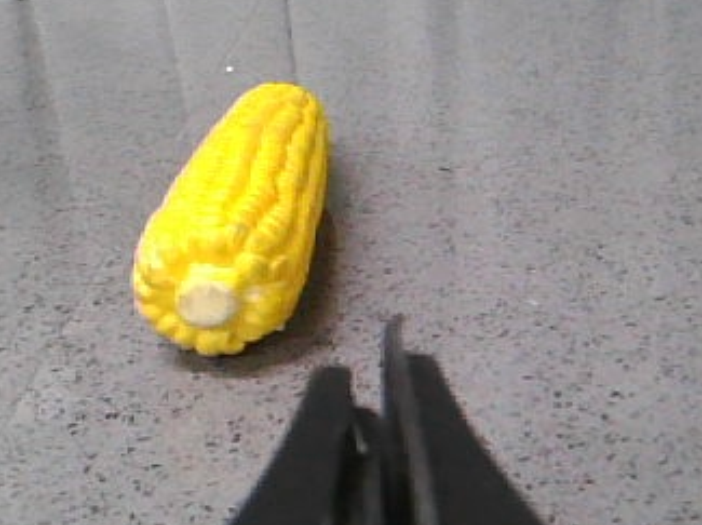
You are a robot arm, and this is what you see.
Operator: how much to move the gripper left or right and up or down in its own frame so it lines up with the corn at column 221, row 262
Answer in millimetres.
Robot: left: 42 millimetres, down: 62 millimetres
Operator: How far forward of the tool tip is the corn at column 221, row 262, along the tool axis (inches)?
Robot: 6.7 inches
